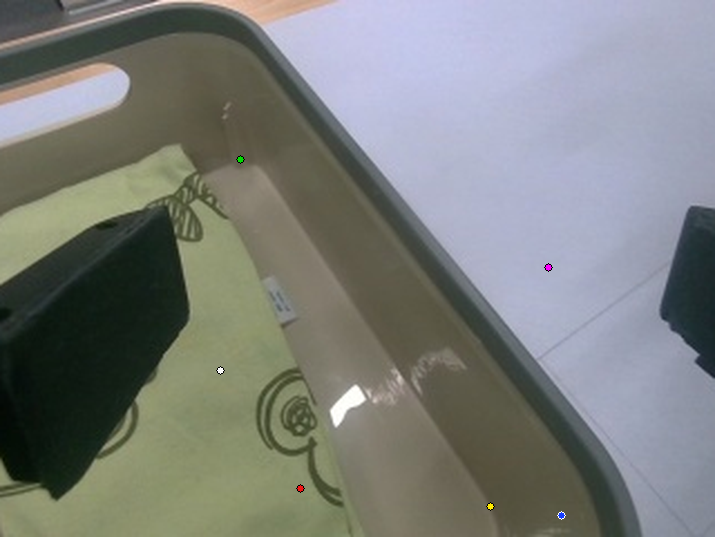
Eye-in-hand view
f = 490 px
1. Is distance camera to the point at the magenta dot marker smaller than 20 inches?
yep
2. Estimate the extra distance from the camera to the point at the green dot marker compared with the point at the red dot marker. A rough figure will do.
approx. 4 inches
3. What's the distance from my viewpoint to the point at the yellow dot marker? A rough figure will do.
approx. 7 inches
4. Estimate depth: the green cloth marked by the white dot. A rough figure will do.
approx. 7 inches
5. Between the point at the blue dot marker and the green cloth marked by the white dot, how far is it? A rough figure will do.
approx. 5 inches
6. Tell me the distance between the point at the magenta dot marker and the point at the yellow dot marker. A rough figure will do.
approx. 5 inches
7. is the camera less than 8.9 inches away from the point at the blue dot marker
yep
